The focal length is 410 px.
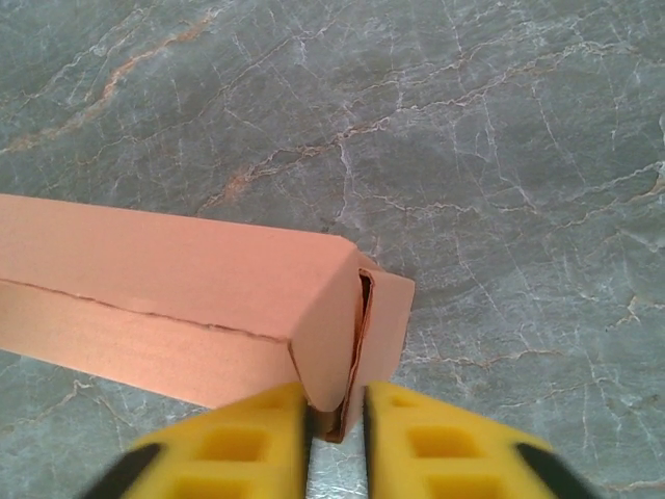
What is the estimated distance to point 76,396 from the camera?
237 millimetres

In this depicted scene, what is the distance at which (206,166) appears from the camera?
227mm

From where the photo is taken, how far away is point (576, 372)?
0.553ft

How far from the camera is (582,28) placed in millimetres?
180

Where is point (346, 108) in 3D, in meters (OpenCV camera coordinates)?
(0.005, -0.070, 0.207)

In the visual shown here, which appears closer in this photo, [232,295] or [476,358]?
[232,295]

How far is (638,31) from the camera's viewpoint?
0.174 metres

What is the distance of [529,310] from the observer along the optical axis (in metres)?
0.176

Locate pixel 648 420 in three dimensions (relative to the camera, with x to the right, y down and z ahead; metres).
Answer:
(0.124, 0.069, 0.160)

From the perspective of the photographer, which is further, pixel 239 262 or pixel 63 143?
pixel 63 143

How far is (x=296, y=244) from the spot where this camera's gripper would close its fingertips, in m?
0.037

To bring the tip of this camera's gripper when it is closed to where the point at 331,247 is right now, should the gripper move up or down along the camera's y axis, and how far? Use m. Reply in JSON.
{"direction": "up", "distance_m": 0.035}

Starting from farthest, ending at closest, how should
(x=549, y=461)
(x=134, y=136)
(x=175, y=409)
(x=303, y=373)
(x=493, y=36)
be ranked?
(x=134, y=136), (x=175, y=409), (x=493, y=36), (x=303, y=373), (x=549, y=461)

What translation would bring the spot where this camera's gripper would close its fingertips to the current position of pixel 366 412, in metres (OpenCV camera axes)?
(0.006, -0.001, -0.011)

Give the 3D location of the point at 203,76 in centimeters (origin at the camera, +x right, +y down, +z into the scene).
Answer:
(-7.7, -9.8, 23.3)

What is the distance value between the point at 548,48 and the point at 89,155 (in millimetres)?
261

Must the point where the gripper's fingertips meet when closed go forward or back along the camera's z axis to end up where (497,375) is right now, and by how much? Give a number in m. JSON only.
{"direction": "forward", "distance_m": 0.083}

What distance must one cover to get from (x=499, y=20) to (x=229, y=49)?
144mm

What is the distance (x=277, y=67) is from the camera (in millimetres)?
220

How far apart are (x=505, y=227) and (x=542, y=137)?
0.142 ft

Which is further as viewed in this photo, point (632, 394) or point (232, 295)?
point (632, 394)

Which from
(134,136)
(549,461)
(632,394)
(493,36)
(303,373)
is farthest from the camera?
(134,136)

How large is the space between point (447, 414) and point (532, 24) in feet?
0.617

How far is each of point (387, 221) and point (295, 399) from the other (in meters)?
0.129

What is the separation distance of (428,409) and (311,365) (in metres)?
0.024

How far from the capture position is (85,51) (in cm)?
26.0

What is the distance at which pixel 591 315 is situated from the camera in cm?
16.9
